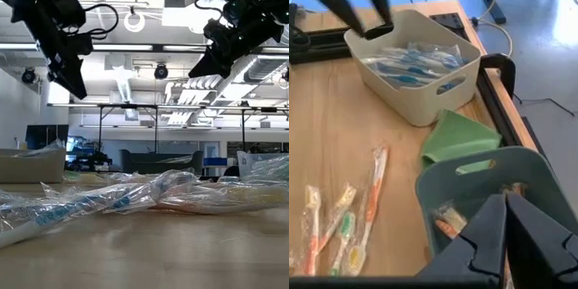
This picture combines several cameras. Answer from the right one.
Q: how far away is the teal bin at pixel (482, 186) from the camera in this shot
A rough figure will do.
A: 38 centimetres.
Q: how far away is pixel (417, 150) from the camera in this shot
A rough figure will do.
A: 47 centimetres.
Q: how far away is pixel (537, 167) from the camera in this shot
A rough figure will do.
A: 35 centimetres.
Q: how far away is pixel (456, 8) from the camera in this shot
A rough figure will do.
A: 71 centimetres.
